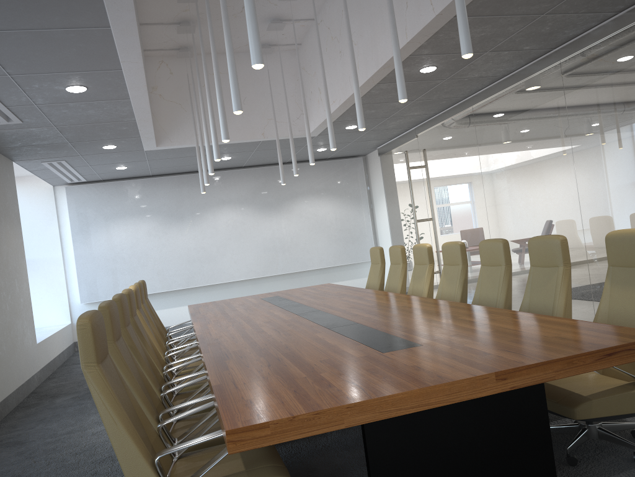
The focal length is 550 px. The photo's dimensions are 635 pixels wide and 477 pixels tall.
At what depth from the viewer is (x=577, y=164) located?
6.52 m

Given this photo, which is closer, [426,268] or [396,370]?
[396,370]

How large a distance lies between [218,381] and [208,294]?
934 centimetres

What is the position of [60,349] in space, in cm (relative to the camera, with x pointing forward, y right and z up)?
(1021, -477, -207)

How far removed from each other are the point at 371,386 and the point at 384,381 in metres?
0.09

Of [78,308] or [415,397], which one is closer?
[415,397]

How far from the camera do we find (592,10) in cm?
543

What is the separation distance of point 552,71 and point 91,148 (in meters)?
6.64

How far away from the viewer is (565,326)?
11.0 feet

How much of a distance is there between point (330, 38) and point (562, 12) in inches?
134

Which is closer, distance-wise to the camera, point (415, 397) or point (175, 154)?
point (415, 397)

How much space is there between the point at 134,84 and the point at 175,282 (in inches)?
267

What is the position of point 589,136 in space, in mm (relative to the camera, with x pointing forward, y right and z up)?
(6283, 3107, 1165)

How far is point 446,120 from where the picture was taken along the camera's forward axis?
931 centimetres

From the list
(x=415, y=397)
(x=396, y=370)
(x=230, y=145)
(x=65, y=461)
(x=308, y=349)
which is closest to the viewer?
(x=415, y=397)

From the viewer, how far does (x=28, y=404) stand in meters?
7.24

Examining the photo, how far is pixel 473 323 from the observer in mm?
3836

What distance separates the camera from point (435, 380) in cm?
257

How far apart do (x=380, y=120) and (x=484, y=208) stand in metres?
2.33

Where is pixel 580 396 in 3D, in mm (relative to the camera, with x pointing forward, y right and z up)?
(3369, 1609, -967)

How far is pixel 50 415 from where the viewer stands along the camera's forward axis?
647 cm

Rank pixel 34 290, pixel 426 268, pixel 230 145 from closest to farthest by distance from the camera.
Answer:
pixel 426 268
pixel 230 145
pixel 34 290

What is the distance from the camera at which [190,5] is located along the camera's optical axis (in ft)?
24.4
